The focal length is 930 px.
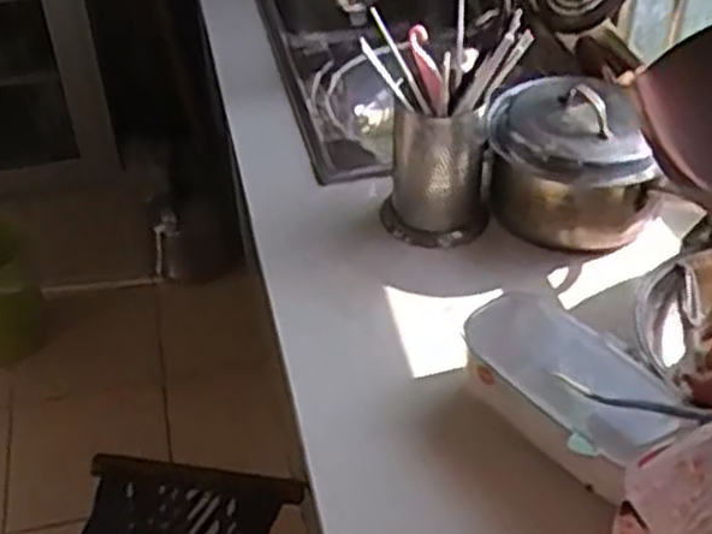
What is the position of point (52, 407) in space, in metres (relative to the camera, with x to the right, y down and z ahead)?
(-0.621, 0.286, 1.883)

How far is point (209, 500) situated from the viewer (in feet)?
4.30

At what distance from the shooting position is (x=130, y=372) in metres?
1.89

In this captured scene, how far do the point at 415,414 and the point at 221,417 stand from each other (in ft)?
3.36

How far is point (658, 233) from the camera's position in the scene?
1.03 meters

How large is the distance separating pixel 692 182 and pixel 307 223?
2.042 ft

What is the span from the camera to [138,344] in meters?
1.89

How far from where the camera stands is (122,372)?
6.189 feet

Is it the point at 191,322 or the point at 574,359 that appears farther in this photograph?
the point at 191,322

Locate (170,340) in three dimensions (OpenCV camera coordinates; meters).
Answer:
(-0.380, 0.151, 1.885)

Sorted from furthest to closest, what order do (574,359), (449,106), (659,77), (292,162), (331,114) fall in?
(331,114) > (292,162) > (449,106) > (574,359) > (659,77)

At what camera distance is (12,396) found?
1.87 meters

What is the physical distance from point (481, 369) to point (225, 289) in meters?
1.26

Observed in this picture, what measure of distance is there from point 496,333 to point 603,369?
3.78 inches

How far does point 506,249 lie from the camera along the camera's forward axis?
3.384ft

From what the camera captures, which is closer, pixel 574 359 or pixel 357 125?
pixel 574 359

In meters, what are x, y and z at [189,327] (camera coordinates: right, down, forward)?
(-0.343, 0.125, 1.902)

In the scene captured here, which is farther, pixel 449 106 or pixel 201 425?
pixel 201 425

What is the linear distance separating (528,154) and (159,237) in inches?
47.54

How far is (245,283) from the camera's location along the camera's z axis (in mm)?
1997

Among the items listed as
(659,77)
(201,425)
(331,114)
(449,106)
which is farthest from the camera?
(201,425)

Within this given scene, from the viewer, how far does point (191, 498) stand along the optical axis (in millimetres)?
1315

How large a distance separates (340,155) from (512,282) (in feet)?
1.00
